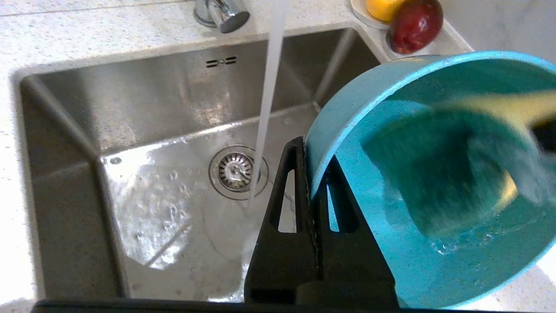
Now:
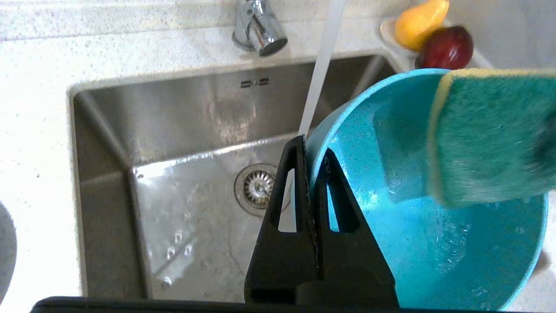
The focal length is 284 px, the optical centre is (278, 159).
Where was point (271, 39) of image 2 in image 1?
[231, 14]
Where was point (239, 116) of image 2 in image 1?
[209, 98]
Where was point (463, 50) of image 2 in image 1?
[432, 20]
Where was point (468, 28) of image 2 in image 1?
out of view
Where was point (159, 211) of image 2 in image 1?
[131, 200]
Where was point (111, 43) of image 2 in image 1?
[58, 22]
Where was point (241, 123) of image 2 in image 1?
[213, 105]
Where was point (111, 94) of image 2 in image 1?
[64, 78]
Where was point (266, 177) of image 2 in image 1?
[242, 160]
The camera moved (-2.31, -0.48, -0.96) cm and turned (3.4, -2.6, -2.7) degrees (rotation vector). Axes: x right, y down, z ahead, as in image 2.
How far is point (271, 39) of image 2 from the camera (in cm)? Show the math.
Same point in image 1: (231, 14)
Lens distortion: small
Corrected for the turn = (231, 14) rotated by (-3.4, 2.6, 2.7) degrees = (252, 34)
Disparity in x = 252 - 271 = -19 px
Pixels from centre = 252 - 278 = -26 px
Depth = (focal length × move right - pixels from centre × move ahead) / disparity = (284 × (-2.31) - (-26) × (-0.96)) / (-19) = (-656.04 - 24.96) / (-19) = -681 / (-19) = 35.8 cm
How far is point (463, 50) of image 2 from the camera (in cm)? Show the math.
Same point in image 1: (432, 20)
Lens distortion: small
Corrected for the turn = (432, 20) rotated by (-3.4, 2.6, 2.7) degrees = (451, 45)
Disparity in x = 451 - 463 = -12 px
Pixels from centre = 451 - 278 = 173 px
Depth = (focal length × move right - pixels from centre × move ahead) / disparity = (284 × (-2.31) - 173 × (-0.96)) / (-12) = (-656.04 - (-166.08)) / (-12) = -489.96 / (-12) = 40.8 cm
